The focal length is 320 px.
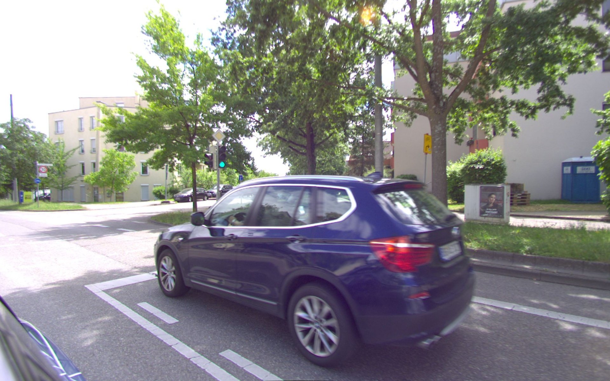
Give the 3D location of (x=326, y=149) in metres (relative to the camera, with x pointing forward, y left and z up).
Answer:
(29.33, -2.44, 3.61)

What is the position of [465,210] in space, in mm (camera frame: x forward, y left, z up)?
(2129, -1111, -139)

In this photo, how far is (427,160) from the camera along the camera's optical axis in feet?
87.7

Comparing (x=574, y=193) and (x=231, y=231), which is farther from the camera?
(x=574, y=193)

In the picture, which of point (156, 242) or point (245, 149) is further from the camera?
point (245, 149)

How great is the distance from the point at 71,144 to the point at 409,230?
50924 millimetres

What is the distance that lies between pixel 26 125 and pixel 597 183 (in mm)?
43716

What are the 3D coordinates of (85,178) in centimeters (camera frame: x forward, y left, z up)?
(3420, 2313, 119)

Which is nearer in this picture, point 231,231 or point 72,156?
point 231,231

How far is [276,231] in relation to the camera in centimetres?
1001

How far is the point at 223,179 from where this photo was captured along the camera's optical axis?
4866cm

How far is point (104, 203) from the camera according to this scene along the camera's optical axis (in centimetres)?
3361

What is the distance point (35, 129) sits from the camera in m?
31.4

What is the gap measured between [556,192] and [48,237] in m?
23.4

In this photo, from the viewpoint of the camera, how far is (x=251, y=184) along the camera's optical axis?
7090cm

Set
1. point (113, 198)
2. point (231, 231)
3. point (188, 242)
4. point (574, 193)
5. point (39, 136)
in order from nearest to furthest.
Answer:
point (188, 242) < point (231, 231) < point (574, 193) < point (39, 136) < point (113, 198)

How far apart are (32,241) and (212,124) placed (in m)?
9.11

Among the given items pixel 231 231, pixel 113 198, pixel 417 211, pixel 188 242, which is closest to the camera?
pixel 417 211

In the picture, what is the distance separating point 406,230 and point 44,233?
14855 mm

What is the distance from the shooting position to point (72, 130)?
42492 mm

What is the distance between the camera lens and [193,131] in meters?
19.1

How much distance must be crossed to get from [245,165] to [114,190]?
22.2 m

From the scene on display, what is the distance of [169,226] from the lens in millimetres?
14040
